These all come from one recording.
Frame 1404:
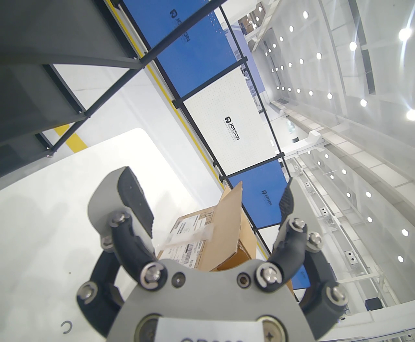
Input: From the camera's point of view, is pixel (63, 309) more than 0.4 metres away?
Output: No
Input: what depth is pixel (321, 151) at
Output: The camera is 5.52 metres from pixel (321, 151).
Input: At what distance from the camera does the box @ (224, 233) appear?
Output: I'd say 0.33 metres.
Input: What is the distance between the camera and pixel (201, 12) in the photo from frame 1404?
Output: Somewhere near 0.41 metres.
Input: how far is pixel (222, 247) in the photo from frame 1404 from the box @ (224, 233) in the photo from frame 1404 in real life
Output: 0.03 metres
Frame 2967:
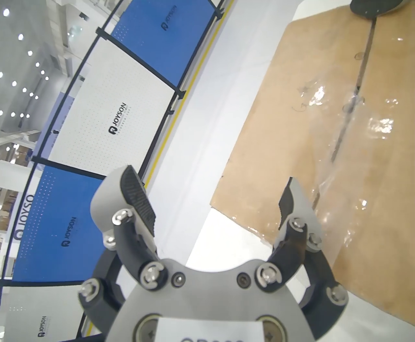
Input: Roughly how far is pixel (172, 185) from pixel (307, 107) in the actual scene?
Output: My estimate is 1.72 metres.
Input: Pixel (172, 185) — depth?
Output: 1.77 metres.
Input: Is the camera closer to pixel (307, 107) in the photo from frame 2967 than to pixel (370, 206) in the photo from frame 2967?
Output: No
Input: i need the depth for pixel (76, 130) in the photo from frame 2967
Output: Roughly 1.66 metres from the viewpoint.
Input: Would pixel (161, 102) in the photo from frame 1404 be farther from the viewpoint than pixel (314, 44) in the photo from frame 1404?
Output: No
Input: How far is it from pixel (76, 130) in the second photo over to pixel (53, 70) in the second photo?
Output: Approximately 3.38 metres.
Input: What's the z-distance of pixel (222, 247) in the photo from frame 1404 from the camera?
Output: Close to 0.30 metres.
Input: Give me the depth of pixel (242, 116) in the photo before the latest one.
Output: 2.37 metres, roughly.
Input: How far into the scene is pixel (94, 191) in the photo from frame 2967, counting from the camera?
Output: Pixel (94, 191) in the photo from frame 2967 sits about 1.90 metres away.
